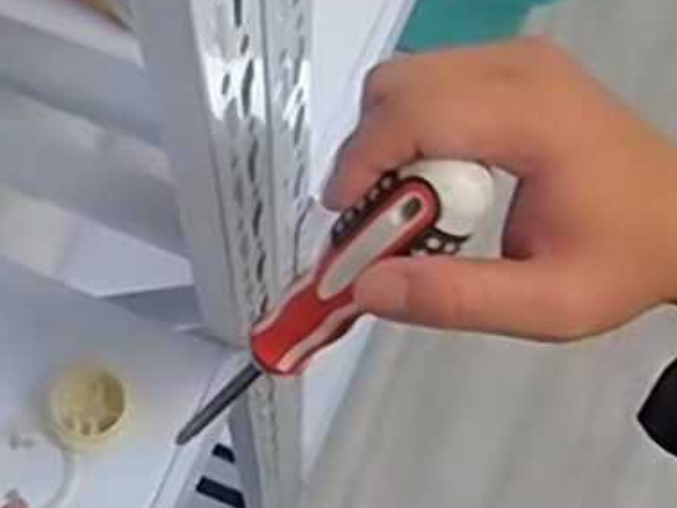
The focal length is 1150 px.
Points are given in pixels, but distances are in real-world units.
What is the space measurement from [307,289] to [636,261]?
10.7cm

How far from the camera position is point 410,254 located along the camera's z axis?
0.359m

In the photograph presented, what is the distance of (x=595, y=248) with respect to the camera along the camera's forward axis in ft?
1.165

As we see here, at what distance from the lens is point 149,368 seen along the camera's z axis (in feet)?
2.209

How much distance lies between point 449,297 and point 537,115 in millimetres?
60

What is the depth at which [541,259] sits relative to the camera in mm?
358

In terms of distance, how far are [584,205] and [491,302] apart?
40 mm

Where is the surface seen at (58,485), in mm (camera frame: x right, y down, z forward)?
(-154, 127, 621)

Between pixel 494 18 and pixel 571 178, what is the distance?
1.195m

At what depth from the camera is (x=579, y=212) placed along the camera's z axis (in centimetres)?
35.3

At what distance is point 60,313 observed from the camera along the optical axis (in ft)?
2.225

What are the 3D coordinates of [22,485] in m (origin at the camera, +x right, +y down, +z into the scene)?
(-0.174, 0.128, 0.622)

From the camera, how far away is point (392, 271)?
1.180ft

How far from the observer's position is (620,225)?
358mm

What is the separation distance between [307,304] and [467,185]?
7.5 centimetres

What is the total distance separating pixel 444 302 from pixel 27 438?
14.00 inches

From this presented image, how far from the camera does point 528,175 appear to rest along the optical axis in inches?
13.98

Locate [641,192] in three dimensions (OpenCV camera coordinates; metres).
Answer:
(0.094, -0.019, 0.368)
